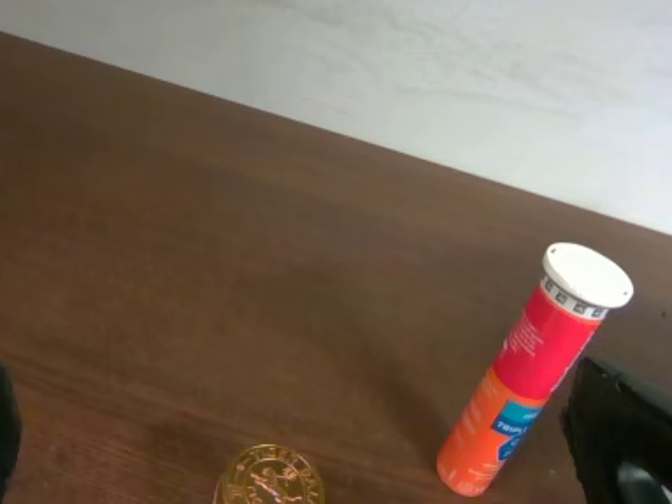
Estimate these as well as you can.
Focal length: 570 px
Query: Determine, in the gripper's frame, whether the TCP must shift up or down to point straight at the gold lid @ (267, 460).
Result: Down.
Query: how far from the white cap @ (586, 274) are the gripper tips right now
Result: About 0.161 meters.
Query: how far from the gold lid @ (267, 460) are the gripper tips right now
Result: About 0.193 meters.
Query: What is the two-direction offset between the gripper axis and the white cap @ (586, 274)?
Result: 0.109 meters right / 0.051 meters down.
